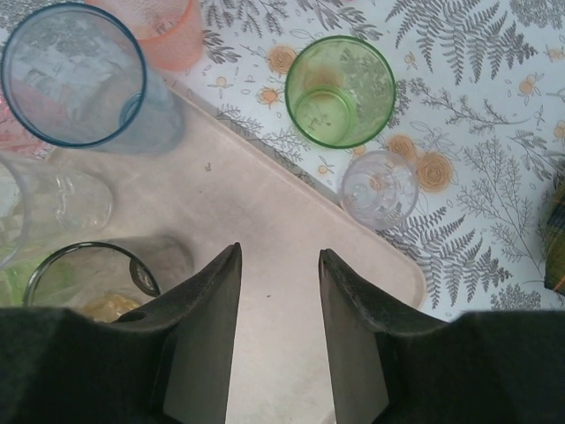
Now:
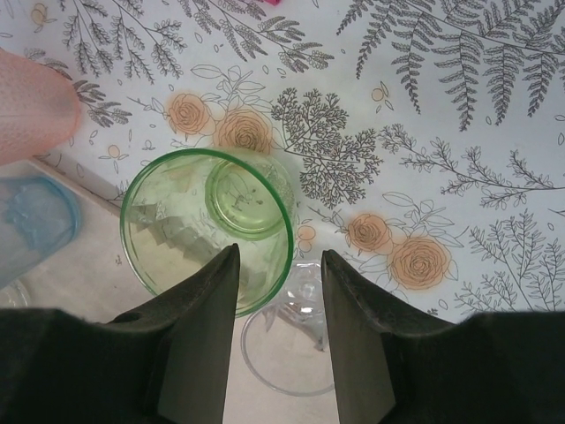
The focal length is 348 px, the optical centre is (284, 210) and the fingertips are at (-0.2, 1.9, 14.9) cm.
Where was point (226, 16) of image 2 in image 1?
[318, 2]
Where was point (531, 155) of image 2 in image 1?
[494, 102]
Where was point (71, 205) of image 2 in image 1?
[180, 118]
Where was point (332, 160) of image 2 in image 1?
[378, 98]
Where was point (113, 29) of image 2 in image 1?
[238, 0]
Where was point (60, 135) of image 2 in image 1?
[181, 65]
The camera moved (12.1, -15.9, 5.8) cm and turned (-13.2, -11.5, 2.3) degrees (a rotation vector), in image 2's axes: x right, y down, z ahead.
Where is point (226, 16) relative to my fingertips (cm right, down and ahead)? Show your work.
In image 1: (318, 2)
Lens distortion: small
Without the rotation = (318, 2) rotated by (13.2, 11.5, -2.3) degrees = (393, -144)
Parallax in x = 393 − 226 = 167 px
Pixels from centre = 393 − 284 = 109 px
Depth = (focal length × move right − pixels from centre × move ahead) ÷ parallax = (348 × 12.1 − 109 × 5.8) ÷ 167 = (4210.8 − 632.2) ÷ 167 = 3578.6 ÷ 167 = 21.4 cm
Right of the camera ≈ -3.6 cm
Down from the camera ≈ -12.1 cm
Offset = (right, down, depth) − fingertips = (-3.6, -12.1, 21.4) − (-0.2, 1.9, 14.9) = (-3.4, -14.0, 6.5) cm
Between the fingers? no
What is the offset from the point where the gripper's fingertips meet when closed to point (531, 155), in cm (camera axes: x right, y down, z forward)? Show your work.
In image 1: (494, 102)
Lens distortion: small
Without the rotation = (494, 102) rotated by (13.2, 11.5, -2.3) degrees = (633, -38)
Parallax in y = -38 − 155 = -193 px
Pixels from centre = -38 − 210 = -248 px
Depth = (focal length × move down − pixels from centre × move ahead) ÷ parallax = (348 × (-15.9) − (-248) × 5.8) ÷ (-193) = (-5533.2 − (-1438.4)) ÷ (-193) = -4094.8 ÷ (-193) = 21.2 cm
Right of the camera ≈ 15.2 cm
Down from the camera ≈ -3.4 cm
Offset = (right, down, depth) − fingertips = (15.2, -3.4, 21.2) − (-0.2, 1.9, 14.9) = (15.4, -5.3, 6.3) cm
Between the fingers? no
